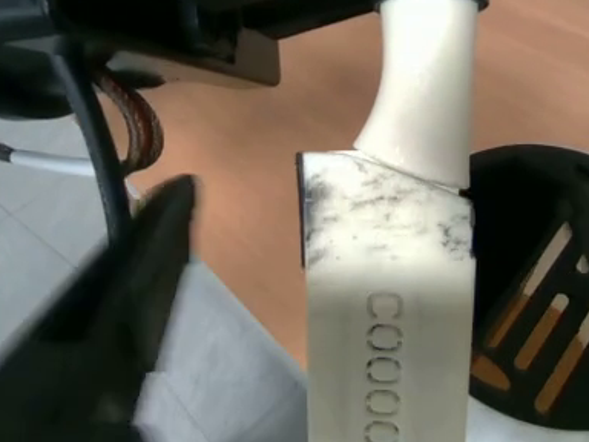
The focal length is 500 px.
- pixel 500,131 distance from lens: 541 mm.
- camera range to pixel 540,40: 617 mm.
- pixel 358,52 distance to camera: 657 mm.
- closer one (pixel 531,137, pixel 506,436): Pixel 506,436.
